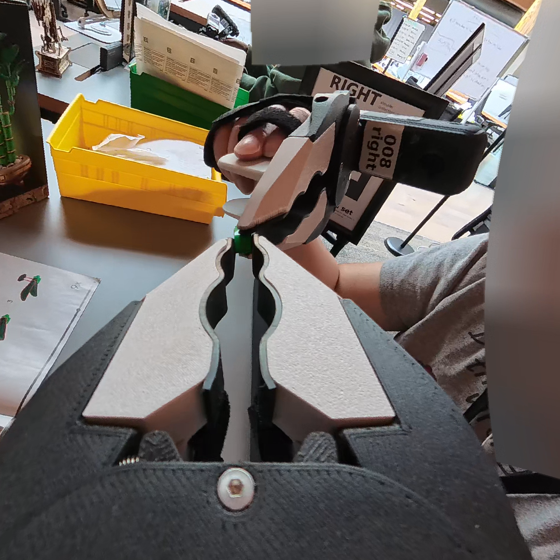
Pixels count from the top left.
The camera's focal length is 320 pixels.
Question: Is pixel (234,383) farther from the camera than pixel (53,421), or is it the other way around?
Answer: pixel (234,383)

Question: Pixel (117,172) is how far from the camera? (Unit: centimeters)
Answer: 48.3

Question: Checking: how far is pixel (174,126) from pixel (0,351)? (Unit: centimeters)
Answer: 51.9

